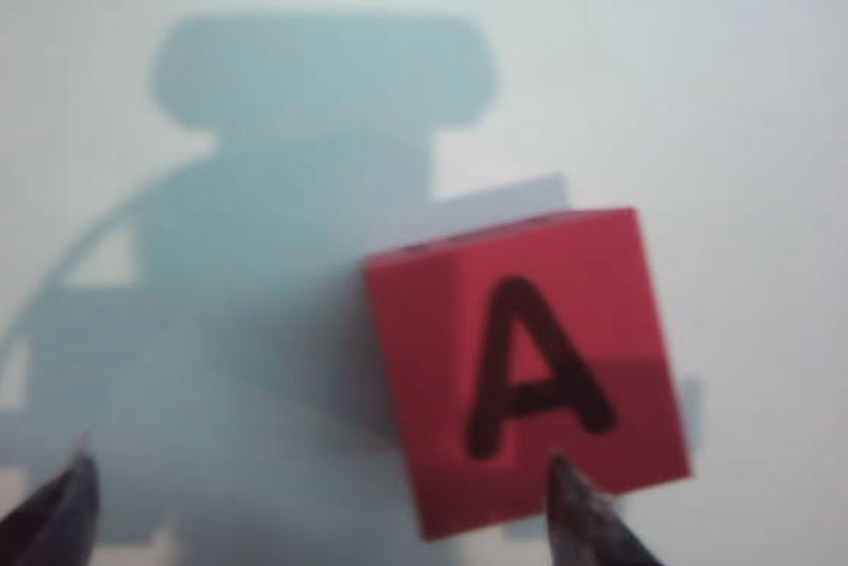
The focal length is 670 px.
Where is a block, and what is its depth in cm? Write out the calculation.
Location: (525, 352)
Opposite edges: (393, 398), (662, 338)
Apparent size = sqrt((662 - 393)^2 + (398 - 338)^2) = 276 px
Real size: about 5.0 cm
Distance from the camera = focal length * real size / apparent size = 670 * 5.0 / 276 = 12.1 cm
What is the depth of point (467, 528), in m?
0.120
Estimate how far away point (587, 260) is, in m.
0.121
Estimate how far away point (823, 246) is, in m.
0.177
